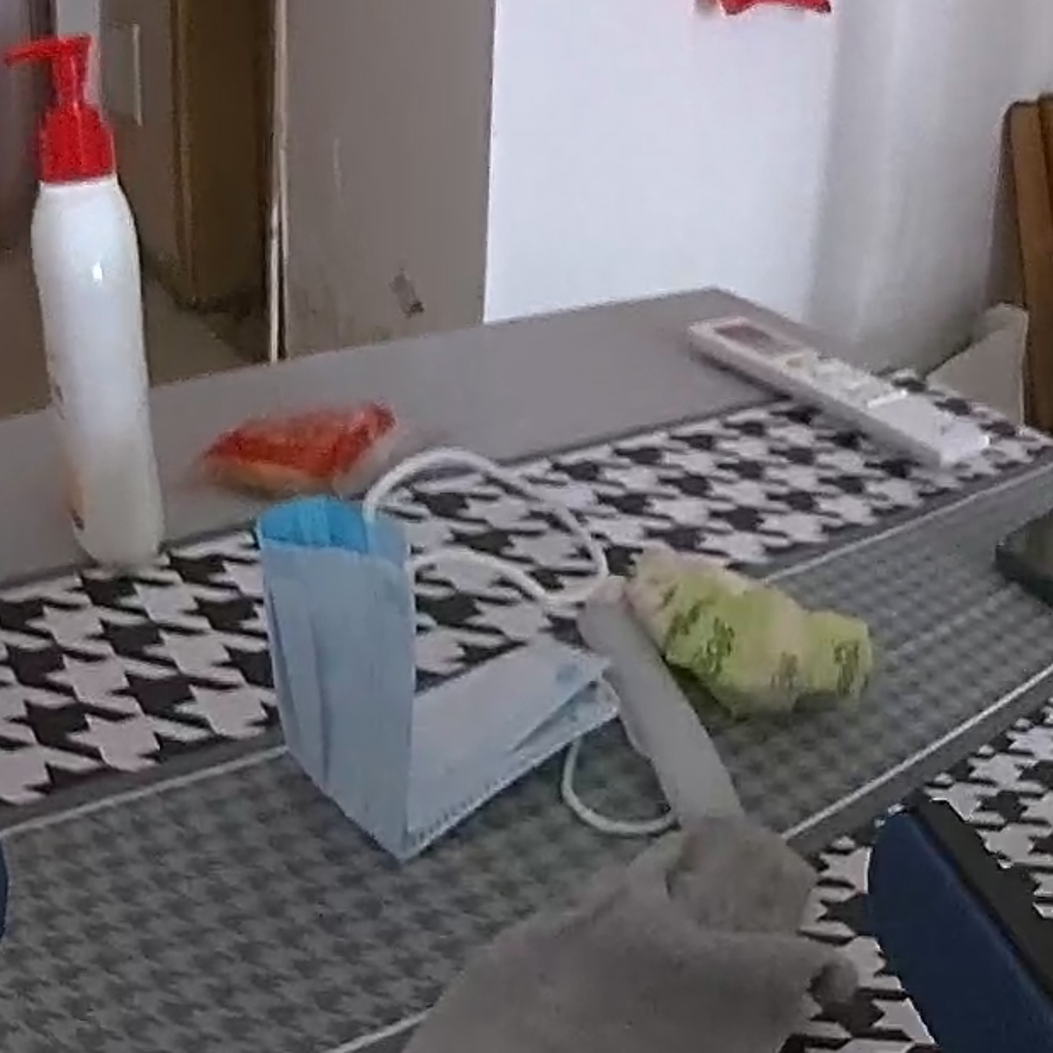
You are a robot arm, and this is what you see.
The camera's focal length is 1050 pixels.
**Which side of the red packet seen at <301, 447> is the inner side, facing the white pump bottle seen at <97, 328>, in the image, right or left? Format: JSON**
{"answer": "left"}

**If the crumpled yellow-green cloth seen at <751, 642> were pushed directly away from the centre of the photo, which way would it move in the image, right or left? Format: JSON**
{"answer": "right"}

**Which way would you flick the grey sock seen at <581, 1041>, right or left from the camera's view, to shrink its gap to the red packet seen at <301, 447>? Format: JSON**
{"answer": "left"}

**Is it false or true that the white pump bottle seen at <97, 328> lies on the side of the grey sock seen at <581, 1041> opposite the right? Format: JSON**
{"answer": "true"}

